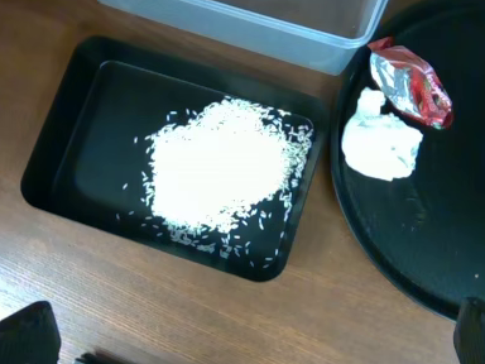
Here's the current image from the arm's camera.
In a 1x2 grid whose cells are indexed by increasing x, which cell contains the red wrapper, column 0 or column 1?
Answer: column 1
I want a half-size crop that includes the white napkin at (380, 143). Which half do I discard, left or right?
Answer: left
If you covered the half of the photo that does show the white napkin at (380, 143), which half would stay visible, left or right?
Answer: left
